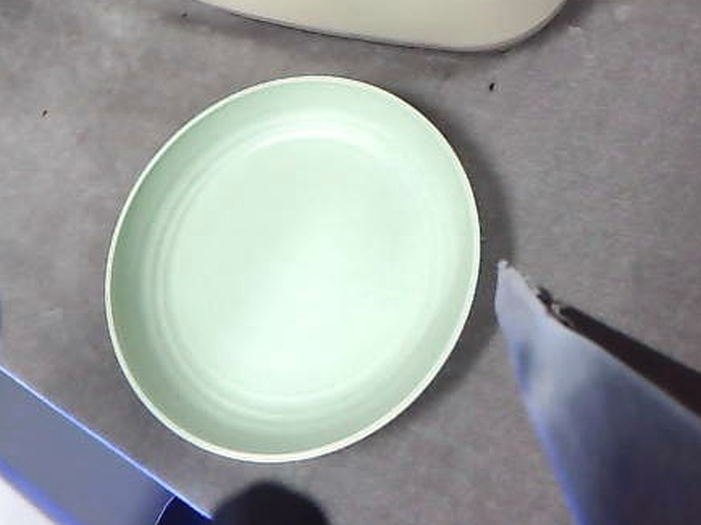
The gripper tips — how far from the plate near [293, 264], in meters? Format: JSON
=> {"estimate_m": 0.255}
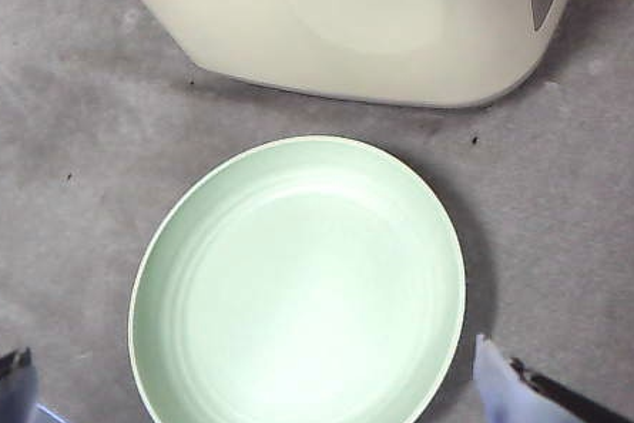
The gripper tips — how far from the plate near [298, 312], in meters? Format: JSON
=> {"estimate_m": 0.242}
